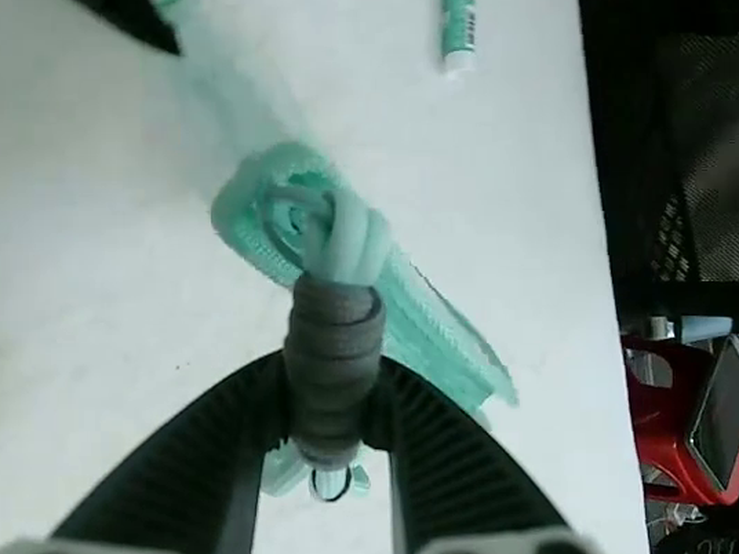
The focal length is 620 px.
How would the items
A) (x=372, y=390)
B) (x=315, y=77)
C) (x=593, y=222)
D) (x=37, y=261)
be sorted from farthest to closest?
(x=593, y=222) > (x=315, y=77) > (x=37, y=261) > (x=372, y=390)

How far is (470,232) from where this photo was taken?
47.0cm

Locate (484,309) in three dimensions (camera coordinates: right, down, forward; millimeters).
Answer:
(86, 24, 477)

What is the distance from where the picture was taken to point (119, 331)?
0.973ft

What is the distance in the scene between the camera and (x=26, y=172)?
10.73 inches

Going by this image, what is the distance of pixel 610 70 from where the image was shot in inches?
30.29

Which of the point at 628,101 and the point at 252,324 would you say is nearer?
the point at 252,324

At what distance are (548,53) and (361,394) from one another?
1.656ft

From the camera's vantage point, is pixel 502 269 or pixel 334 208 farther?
pixel 502 269

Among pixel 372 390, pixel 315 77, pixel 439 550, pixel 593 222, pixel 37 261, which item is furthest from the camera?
pixel 593 222

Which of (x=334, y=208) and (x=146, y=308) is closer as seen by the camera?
(x=334, y=208)

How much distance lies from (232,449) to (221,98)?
0.272 m

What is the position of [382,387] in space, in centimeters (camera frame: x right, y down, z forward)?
(0.3, 2.2, 12.4)

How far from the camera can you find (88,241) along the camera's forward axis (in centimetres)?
29.0

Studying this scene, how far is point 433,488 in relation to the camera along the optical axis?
9.6cm

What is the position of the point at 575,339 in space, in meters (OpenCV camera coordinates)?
(0.179, 0.054, 0.557)

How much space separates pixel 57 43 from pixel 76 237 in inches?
3.55

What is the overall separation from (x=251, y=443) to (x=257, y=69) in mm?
288

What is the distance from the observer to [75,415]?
28.3 centimetres

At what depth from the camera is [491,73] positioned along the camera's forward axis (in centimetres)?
49.7

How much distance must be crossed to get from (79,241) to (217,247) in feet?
0.231

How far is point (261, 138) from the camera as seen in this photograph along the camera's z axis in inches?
13.89

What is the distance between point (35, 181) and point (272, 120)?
13.4 centimetres
